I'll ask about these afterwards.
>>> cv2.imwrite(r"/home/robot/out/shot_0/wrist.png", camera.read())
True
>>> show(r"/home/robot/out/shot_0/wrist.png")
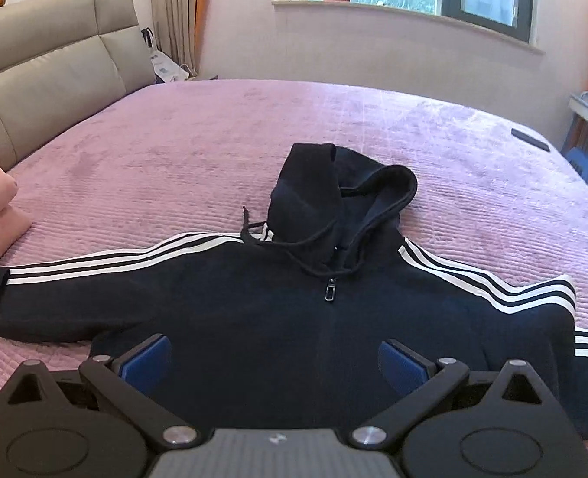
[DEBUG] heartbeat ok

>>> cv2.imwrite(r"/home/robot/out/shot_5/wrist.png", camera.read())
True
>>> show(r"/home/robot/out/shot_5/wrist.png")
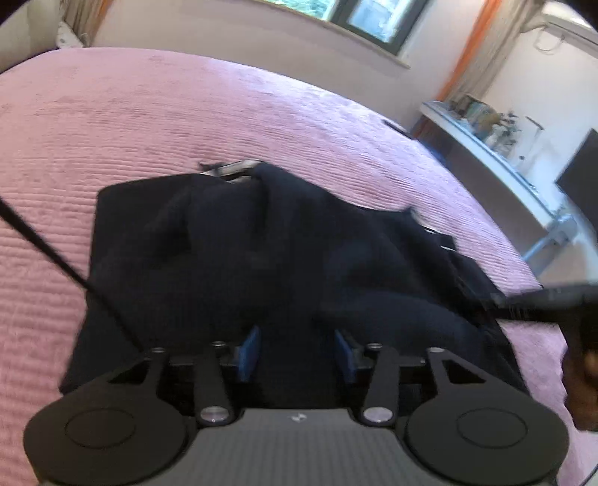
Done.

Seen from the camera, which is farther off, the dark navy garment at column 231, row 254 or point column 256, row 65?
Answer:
point column 256, row 65
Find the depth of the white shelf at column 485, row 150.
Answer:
131.4 cm
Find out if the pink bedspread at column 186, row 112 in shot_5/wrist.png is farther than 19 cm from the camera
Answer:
yep
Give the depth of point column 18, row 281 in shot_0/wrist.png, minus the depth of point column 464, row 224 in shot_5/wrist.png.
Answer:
-16.7 cm
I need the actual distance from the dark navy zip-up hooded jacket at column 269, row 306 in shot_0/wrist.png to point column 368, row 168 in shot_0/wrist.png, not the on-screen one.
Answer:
31.1 cm
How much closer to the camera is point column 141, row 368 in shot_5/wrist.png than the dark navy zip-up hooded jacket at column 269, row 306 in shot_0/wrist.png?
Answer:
29.2 cm
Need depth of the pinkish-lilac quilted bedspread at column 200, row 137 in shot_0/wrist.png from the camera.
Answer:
80.8 cm
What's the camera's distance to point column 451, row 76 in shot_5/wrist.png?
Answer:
165.0 cm
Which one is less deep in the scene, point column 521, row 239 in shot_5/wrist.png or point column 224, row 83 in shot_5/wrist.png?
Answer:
point column 224, row 83 in shot_5/wrist.png
